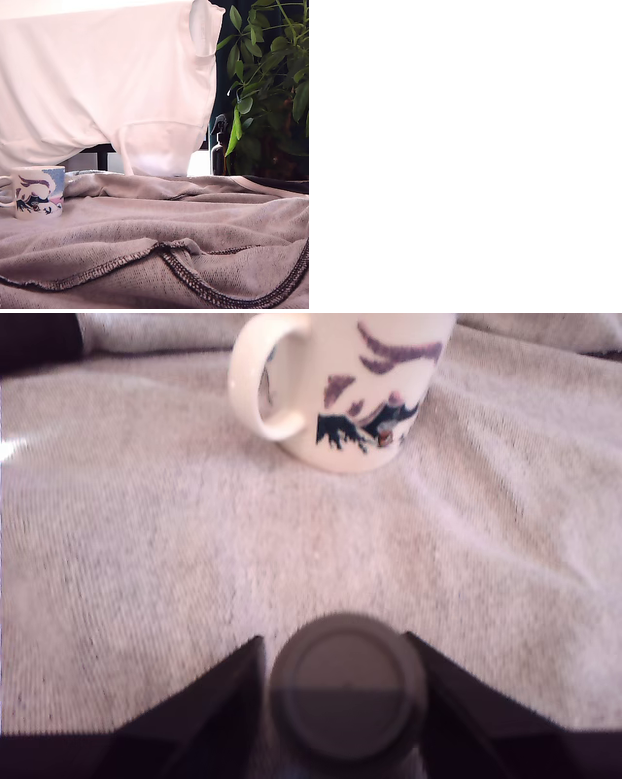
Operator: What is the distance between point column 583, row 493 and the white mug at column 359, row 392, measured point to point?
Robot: ~12.1 centimetres
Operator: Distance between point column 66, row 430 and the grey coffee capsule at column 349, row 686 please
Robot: ~17.5 centimetres
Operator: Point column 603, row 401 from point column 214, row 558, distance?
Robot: ~25.9 centimetres
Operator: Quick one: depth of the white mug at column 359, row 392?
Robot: ~17.0 centimetres
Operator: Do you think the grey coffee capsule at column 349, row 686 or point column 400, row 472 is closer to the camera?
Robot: the grey coffee capsule at column 349, row 686
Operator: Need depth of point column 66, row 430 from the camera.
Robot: ~19.6 centimetres
